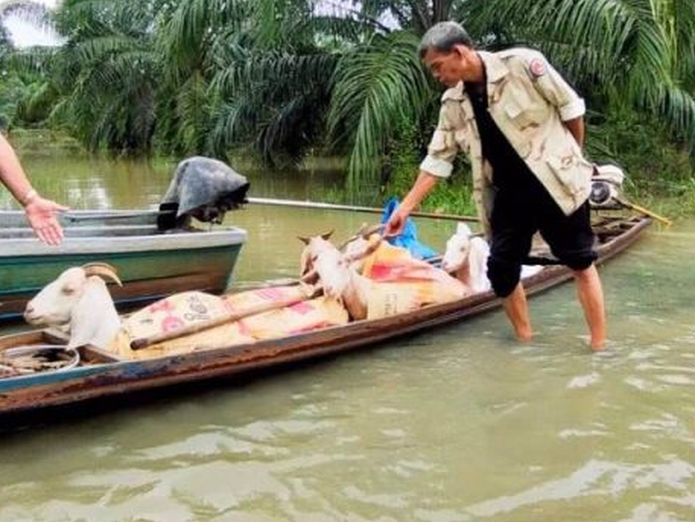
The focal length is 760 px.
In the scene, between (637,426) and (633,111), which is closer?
(637,426)

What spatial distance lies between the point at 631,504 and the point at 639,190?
857 centimetres

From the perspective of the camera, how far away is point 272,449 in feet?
9.23

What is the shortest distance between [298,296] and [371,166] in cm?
503

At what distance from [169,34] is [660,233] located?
21.7 feet

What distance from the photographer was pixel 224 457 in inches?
108

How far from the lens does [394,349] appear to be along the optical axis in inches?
159

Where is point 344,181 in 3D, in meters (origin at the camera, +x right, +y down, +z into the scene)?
(-0.05, -1.23, 11.48)

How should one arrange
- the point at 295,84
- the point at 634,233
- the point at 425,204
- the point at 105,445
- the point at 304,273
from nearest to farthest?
1. the point at 105,445
2. the point at 304,273
3. the point at 634,233
4. the point at 425,204
5. the point at 295,84

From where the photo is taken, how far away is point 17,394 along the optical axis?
268 cm

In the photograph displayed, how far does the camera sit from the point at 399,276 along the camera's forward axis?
4287mm

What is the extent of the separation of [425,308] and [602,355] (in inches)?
36.3

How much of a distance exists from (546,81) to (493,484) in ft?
6.37

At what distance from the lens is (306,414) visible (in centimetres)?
314

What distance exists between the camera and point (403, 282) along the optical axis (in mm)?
4264

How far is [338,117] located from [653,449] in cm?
719

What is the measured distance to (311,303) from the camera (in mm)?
3869

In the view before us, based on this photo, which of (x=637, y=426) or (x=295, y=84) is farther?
(x=295, y=84)

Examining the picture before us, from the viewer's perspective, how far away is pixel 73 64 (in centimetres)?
1988

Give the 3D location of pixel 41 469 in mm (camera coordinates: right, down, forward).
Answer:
(-1012, 674, 2642)

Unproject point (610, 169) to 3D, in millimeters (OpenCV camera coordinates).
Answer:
(1799, -636, 5163)

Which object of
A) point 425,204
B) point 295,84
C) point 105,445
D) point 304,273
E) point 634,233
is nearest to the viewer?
point 105,445

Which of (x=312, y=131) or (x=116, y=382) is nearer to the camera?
(x=116, y=382)
